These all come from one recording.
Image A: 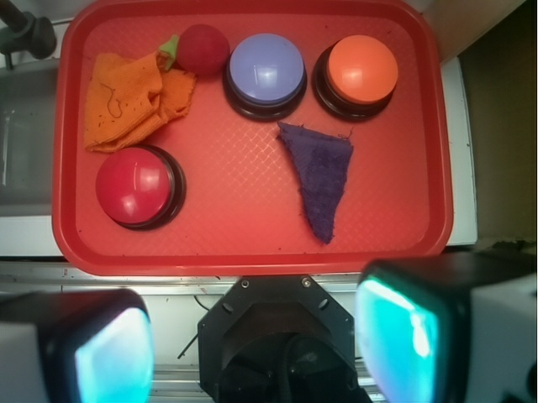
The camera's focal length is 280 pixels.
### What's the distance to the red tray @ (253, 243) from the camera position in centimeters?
30.5cm

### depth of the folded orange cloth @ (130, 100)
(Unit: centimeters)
28.9cm

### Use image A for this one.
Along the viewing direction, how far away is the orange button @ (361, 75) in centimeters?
27.9cm

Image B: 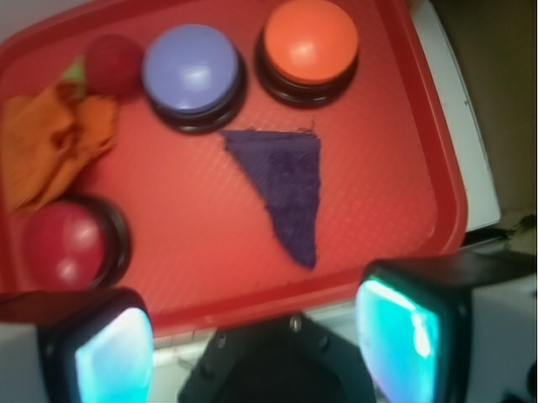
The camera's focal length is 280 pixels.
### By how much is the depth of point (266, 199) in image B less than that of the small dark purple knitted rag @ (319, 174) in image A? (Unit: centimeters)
5.7cm

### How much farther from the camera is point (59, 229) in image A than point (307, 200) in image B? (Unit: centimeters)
4.9cm

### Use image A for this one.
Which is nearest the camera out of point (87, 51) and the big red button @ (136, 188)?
the big red button @ (136, 188)

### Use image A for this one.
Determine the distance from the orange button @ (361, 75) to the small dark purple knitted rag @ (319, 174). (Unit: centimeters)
11.0cm

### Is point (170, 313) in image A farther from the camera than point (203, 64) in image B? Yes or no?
yes

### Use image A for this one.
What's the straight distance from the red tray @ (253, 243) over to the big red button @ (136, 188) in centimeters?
13.4cm

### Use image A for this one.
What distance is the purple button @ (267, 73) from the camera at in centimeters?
28.3cm

